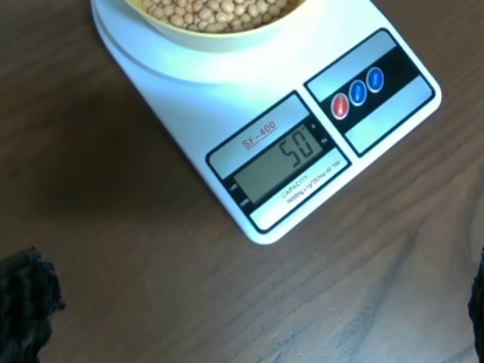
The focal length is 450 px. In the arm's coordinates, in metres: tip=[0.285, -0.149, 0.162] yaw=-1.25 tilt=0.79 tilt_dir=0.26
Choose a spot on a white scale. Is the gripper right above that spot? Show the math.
White scale: pixel (285, 112)
Spot straight below the gripper: (247, 279)
Error right in the image ≈ 0.019 m
Error up in the image ≈ 0.093 m
Image right, in the arm's axes = (cos(yaw), sin(yaw)) = (cos(-1.25), sin(-1.25)) = (0.315, -0.949)
Image up, in the arm's axes = (-sin(yaw), cos(yaw)) = (0.949, 0.315)
Move = error right × image right + error up × image up = 0.019 × (0.315, -0.949) + 0.093 × (0.949, 0.315) = (0.094, 0.011) m
Target = tip + move = (0.285, -0.149) + (0.094, 0.011) = (0.379, -0.138) m
Length of the move = √(0.094² + 0.011²) = 0.095 m
Lined up (within 0.02 m)? 0.095 ≥ 0.02, so no
